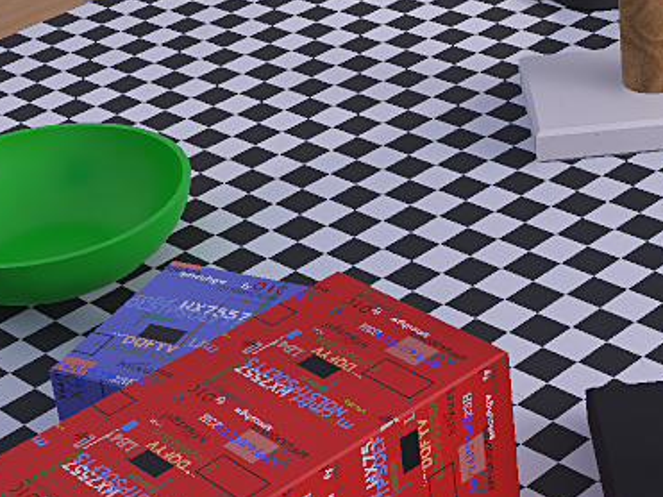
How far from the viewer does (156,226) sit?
0.687 metres

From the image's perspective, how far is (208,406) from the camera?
510mm

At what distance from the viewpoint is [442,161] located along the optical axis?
0.775m

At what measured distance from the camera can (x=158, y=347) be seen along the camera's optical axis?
0.623 metres

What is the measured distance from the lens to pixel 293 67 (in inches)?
34.52

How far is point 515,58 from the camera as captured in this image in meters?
0.858

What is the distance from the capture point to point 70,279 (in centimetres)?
67.6

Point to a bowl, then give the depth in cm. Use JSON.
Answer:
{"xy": [41, 211], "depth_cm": 76.1}

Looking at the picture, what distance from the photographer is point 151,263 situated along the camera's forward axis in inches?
28.62

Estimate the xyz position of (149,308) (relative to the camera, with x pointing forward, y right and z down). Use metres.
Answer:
(0.646, -0.063, 0.021)

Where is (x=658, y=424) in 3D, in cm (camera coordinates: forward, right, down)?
(57.3, 10.0, 5.4)
